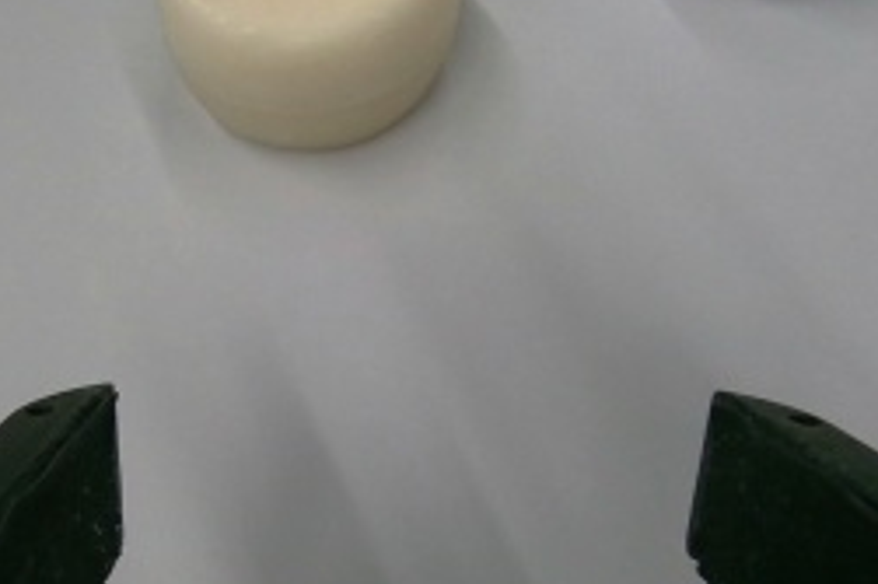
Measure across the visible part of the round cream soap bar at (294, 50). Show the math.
Actual size ≈ 6.0 cm
Edges: (173, 50), (449, 50)
Size in pixels = 449 - 173 = 276 px
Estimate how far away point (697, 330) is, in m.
0.15
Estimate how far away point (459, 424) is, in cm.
14.7
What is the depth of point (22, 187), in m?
0.18
